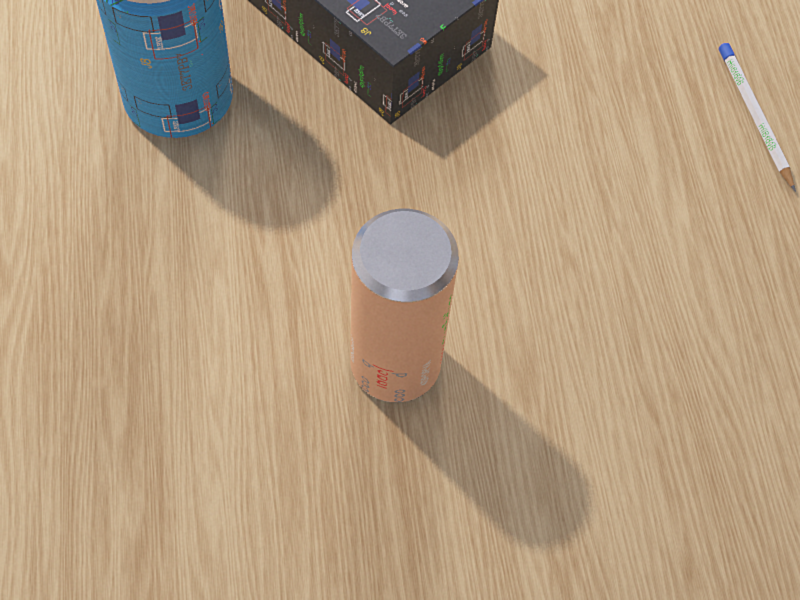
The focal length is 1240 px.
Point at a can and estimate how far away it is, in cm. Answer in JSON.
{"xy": [401, 302], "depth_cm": 60.1}
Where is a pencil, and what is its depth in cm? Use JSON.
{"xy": [756, 113], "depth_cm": 81.4}
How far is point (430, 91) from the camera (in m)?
0.816
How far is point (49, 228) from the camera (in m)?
0.760
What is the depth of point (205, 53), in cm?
73.2
